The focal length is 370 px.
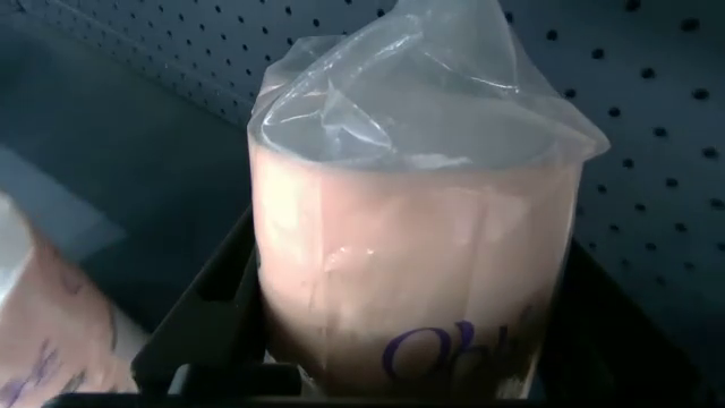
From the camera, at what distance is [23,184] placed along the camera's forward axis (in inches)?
14.32

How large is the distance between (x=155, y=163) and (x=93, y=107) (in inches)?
5.10

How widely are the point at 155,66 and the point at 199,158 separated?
146 millimetres

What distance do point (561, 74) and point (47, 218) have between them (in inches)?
17.02

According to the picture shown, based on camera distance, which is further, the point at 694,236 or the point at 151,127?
the point at 151,127

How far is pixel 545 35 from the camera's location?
207 millimetres

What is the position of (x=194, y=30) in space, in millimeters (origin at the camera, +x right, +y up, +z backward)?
(-166, 180, -381)

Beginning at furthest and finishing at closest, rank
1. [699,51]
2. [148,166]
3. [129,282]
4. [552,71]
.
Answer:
[148,166] → [129,282] → [552,71] → [699,51]

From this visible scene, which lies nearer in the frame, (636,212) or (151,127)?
(636,212)

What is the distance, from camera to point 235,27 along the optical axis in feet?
1.139

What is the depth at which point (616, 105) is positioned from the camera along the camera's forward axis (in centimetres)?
20.5

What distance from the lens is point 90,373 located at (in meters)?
0.166

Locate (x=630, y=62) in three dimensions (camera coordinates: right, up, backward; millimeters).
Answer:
(142, 74, -190)

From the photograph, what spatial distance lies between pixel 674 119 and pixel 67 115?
55.2cm

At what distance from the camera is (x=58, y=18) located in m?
0.515

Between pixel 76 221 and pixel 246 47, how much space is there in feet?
0.743

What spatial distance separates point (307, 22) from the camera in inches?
11.67

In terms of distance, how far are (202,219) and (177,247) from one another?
0.034m

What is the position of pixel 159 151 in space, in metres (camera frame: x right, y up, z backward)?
(-0.212, 0.059, -0.402)

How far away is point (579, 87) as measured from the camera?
21.1cm

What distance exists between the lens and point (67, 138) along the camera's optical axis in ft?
1.325

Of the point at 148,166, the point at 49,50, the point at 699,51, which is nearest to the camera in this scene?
the point at 699,51
